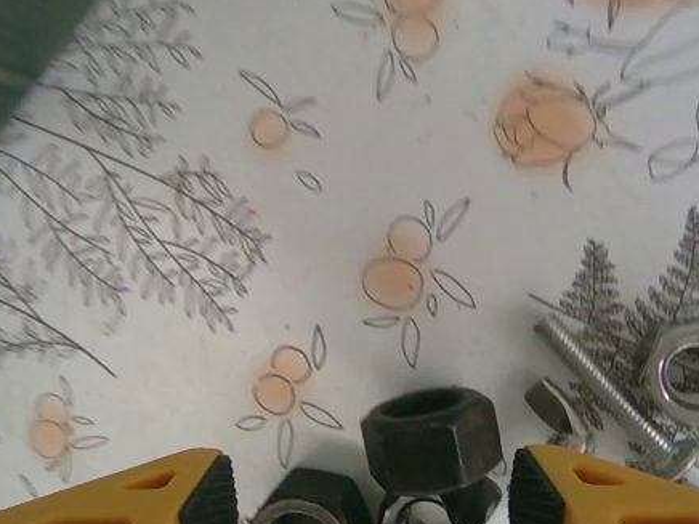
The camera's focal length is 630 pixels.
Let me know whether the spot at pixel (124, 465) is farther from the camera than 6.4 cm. yes
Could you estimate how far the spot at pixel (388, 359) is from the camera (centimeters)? 13.5 cm
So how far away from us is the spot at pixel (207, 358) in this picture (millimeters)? 146 mm
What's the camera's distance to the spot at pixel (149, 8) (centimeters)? 14.4 cm
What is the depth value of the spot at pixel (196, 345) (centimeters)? 14.7 cm
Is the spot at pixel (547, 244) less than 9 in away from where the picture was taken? yes
